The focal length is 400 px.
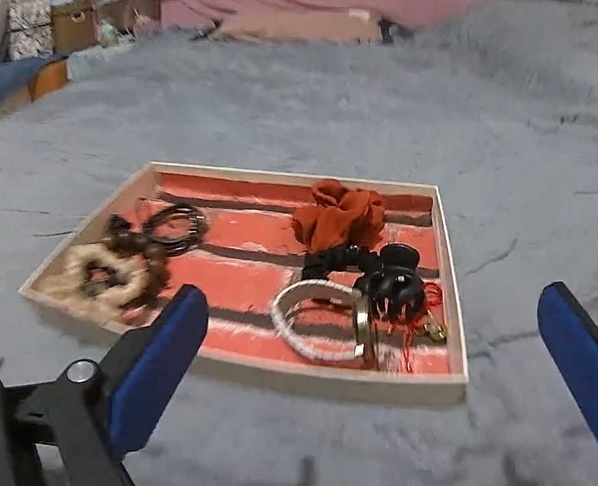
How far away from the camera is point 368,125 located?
626mm

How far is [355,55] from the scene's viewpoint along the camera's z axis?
43.43 inches

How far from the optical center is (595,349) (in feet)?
0.23

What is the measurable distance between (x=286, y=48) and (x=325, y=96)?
0.57 m

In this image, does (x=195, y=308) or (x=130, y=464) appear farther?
(x=130, y=464)

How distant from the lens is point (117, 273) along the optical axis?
1.017ft

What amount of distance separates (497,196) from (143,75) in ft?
2.97

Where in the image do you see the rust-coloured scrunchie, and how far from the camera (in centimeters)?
(340,220), 34.3 centimeters

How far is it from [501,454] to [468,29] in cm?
145.5

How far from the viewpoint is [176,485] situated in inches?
7.62

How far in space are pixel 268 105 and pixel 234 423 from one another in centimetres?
60.5

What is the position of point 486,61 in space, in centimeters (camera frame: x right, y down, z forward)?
(54.8, -53.1, 101.3)

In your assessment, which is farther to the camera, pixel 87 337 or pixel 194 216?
pixel 194 216

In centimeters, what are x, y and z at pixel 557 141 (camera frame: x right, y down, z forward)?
(41.6, -15.4, 53.9)

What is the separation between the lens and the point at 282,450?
0.22 m

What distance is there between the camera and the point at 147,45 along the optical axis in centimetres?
128.7

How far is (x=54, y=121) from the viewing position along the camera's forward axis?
69.2cm

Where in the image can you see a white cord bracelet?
(304,321)

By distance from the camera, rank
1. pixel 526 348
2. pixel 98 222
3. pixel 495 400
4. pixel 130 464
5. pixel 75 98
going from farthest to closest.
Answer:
1. pixel 75 98
2. pixel 98 222
3. pixel 526 348
4. pixel 495 400
5. pixel 130 464
